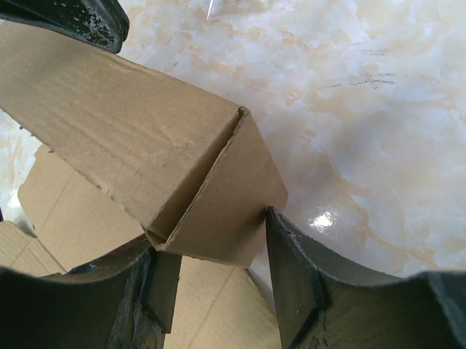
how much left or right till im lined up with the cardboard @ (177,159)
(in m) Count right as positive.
-0.014
